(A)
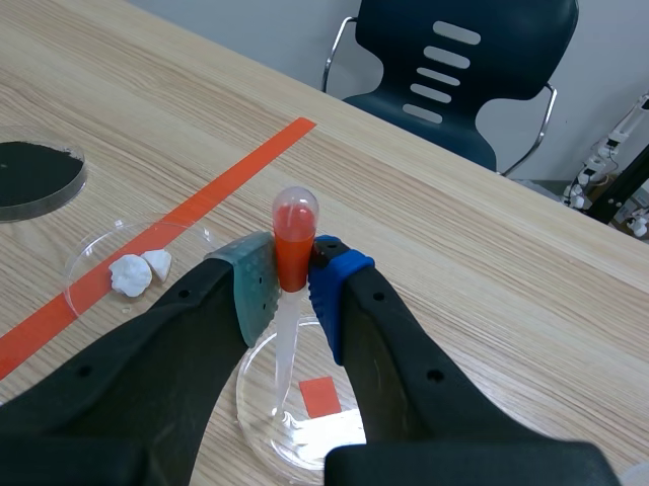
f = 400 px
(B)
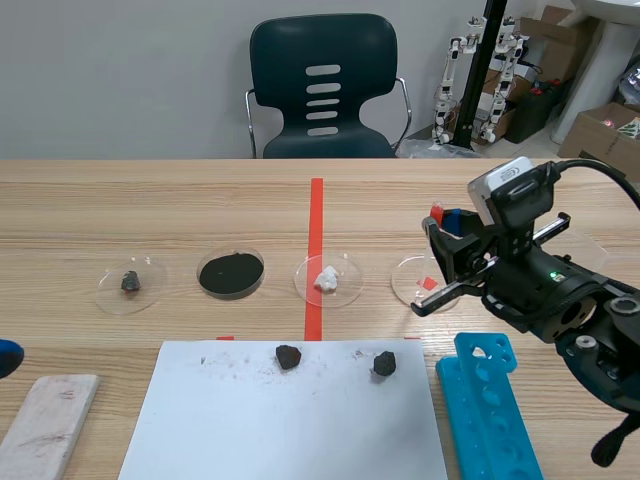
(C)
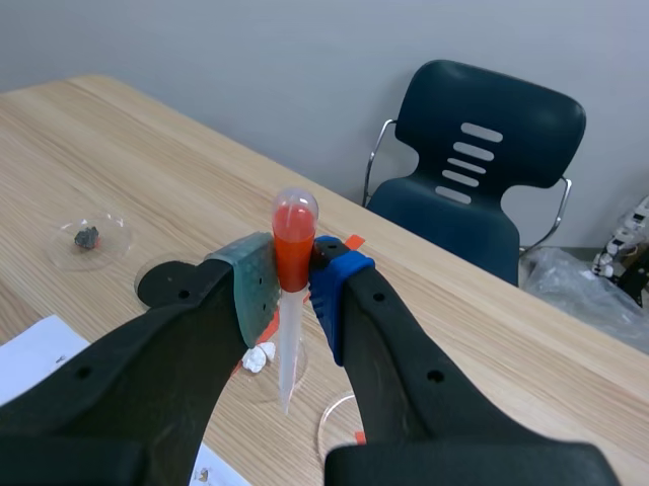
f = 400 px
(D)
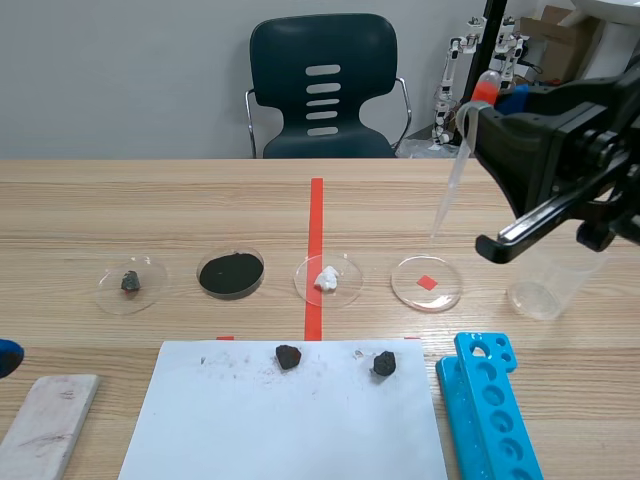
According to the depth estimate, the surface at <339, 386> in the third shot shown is 0.390 m from the camera.
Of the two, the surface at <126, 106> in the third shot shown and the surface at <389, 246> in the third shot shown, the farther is the surface at <126, 106> in the third shot shown.
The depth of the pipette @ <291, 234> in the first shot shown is 0.097 m.
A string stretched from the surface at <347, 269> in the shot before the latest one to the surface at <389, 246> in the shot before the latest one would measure 0.467 m.
